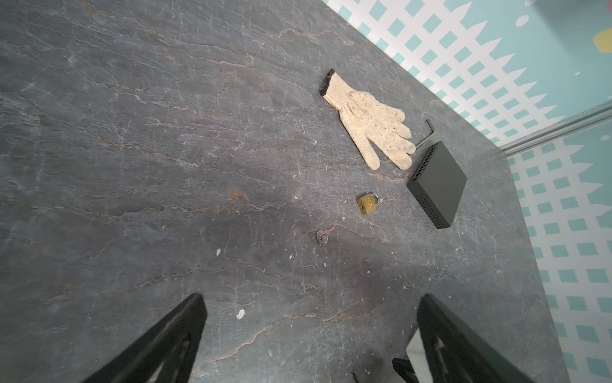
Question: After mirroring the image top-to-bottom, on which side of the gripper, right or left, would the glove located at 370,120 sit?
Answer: Right

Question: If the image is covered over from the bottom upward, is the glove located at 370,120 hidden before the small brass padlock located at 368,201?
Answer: No

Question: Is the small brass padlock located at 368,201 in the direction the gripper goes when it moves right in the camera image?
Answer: Yes

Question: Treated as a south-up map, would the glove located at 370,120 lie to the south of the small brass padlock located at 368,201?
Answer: Yes

